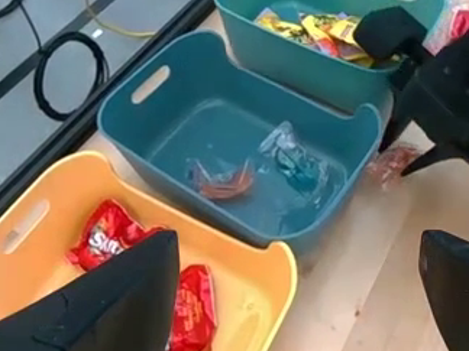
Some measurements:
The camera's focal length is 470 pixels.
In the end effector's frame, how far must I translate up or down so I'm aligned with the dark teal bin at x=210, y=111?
Shift 4.8cm down.

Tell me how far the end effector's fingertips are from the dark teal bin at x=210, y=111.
The gap is 37.0cm.

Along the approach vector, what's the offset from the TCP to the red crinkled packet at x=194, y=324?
It's 18.6cm.

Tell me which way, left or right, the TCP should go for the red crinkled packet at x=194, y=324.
Left, no doubt.

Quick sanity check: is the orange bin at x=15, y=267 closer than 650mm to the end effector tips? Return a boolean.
True

